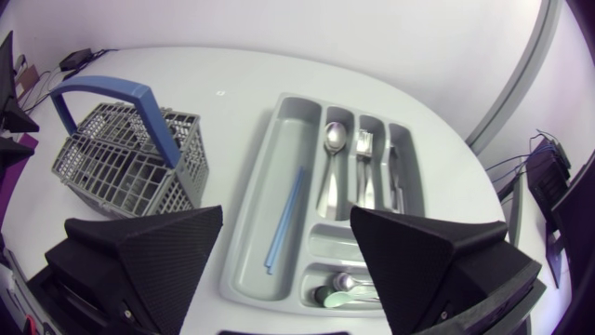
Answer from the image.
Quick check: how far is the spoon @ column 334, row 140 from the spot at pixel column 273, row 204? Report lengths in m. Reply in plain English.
Straight-line distance, the spoon @ column 334, row 140 to the spot at pixel column 273, row 204: 0.167 m.

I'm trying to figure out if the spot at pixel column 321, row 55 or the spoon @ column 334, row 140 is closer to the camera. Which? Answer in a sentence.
Between the spoon @ column 334, row 140 and the spot at pixel column 321, row 55, the nearer to the camera turns out to be the spoon @ column 334, row 140.

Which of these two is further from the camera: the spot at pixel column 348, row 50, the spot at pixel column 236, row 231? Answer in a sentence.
Given the spot at pixel column 348, row 50 and the spot at pixel column 236, row 231, the farther one from the lens is the spot at pixel column 348, row 50.

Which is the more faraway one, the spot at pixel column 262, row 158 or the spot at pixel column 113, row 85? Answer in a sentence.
From the camera's viewpoint, the farther of the spot at pixel column 262, row 158 and the spot at pixel column 113, row 85 is the spot at pixel column 262, row 158.

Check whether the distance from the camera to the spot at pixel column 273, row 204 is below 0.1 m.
no

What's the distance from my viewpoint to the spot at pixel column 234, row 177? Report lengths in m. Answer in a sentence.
The distance from the camera to the spot at pixel column 234, row 177 is 0.335 m.

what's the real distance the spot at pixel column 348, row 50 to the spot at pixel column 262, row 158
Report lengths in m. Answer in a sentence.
The segment joining the spot at pixel column 348, row 50 and the spot at pixel column 262, row 158 has a length of 0.511 m.

